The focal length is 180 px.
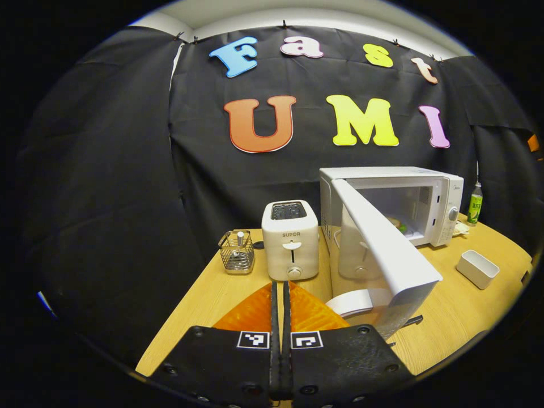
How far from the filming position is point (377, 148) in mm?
698

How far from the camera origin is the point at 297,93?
0.656 m

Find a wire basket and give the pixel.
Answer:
(237,253)

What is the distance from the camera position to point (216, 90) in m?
0.637

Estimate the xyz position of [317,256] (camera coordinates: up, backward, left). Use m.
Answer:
(-0.130, -0.369, -0.098)

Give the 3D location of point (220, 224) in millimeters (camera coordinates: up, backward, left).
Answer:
(-100, -772, 227)

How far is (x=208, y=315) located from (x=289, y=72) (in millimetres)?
1021

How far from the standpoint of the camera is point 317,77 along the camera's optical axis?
0.632 metres

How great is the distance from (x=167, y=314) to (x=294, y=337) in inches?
32.69

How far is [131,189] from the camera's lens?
1.641ft

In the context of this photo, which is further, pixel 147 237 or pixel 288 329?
pixel 147 237

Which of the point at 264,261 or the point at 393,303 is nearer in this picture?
the point at 393,303

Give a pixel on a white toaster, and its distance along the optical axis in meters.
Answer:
(290, 241), 0.343 meters

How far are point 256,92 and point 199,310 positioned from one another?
0.883m

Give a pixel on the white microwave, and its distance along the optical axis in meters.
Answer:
(437, 195), 0.340 meters

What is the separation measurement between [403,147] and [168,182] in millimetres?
1080

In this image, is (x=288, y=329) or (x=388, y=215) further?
(x=388, y=215)

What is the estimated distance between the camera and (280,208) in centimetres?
45.3

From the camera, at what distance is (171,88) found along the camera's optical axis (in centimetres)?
59.4

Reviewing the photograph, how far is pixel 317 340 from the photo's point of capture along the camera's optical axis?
56mm
